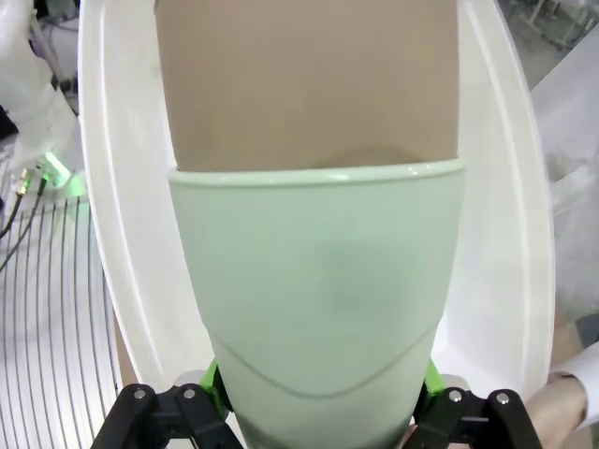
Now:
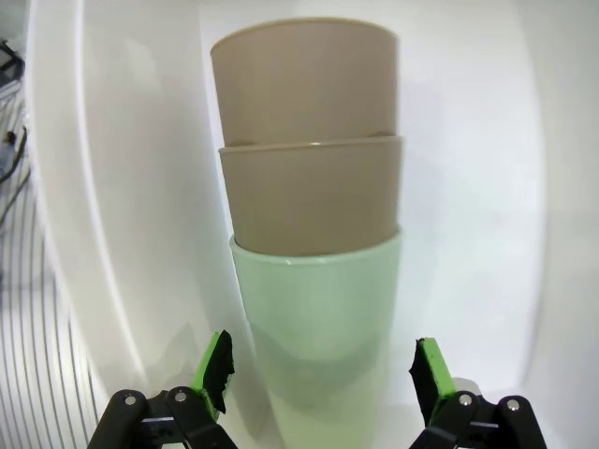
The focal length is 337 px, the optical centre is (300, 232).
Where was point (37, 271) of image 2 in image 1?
[33, 323]
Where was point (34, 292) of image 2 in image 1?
[29, 343]
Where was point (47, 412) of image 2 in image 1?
out of view
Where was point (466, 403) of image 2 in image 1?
on the gripper
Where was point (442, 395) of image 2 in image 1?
on the gripper
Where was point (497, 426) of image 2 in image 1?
on the gripper
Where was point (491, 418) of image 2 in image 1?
on the gripper
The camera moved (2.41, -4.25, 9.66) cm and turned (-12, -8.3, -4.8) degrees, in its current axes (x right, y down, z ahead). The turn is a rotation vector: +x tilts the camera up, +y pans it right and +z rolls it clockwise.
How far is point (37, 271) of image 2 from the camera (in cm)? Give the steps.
In image 1: (33, 323)
Lens distortion: too large to triangulate
Depth by eye ~ 44.2 cm
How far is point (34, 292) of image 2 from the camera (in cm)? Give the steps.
In image 1: (29, 343)
Lens distortion: too large to triangulate
Depth by eye ~ 43.4 cm
